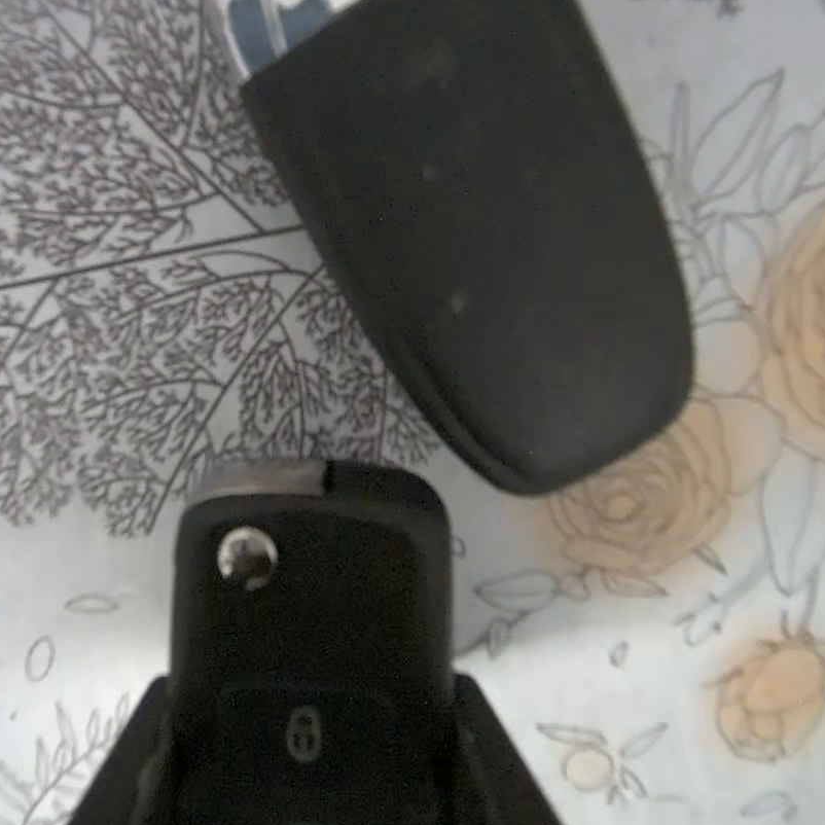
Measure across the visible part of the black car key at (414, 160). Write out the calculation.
Real size ≈ 3.8 cm
Edges: (301, 215), (605, 70)
Size in the image = sqrt((605 - 301)^2 + (215 - 70)^2) = 337 px
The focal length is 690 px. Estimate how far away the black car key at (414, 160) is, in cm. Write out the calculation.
Depth = focal length * real size / size in the image = 690 * 3.8 / 337 = 7.8 cm
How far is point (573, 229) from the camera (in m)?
0.08
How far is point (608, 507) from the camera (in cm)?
10.1
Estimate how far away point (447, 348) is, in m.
0.08
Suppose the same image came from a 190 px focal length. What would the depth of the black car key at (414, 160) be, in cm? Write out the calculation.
Depth = focal length * real size / size in the image = 190 * 3.8 / 337 = 2.1 cm
